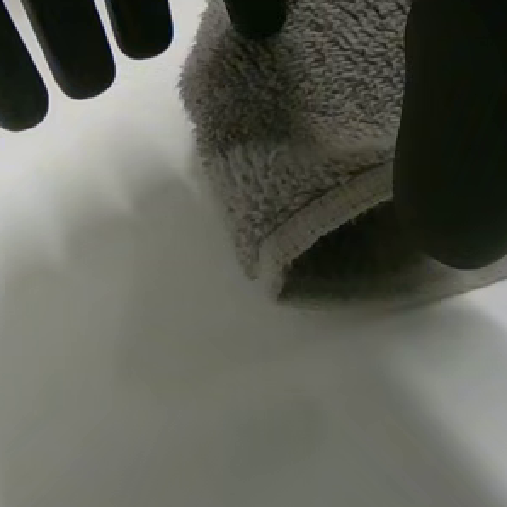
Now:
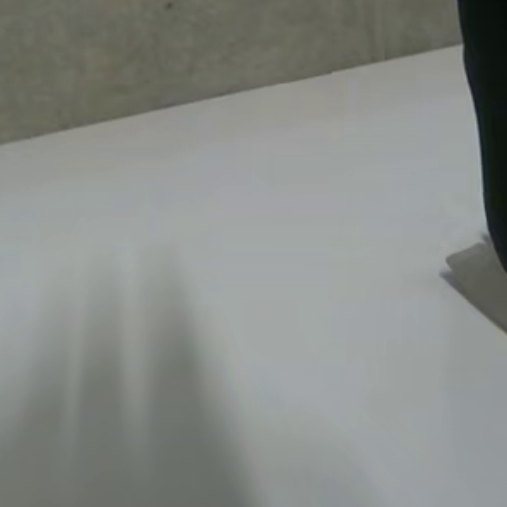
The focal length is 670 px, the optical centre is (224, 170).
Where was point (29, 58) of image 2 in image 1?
out of view
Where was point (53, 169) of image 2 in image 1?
out of view
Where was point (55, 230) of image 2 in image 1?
out of view
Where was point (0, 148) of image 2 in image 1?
out of view
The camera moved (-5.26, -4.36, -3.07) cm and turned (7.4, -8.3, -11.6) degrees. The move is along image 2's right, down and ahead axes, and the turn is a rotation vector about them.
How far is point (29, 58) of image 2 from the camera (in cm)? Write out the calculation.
In image 1: out of view, so can't triangulate
Depth by eye ≈ 64.8 cm
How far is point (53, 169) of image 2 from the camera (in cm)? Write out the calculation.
In image 1: out of view, so can't triangulate
Depth by eye ≈ 57.7 cm
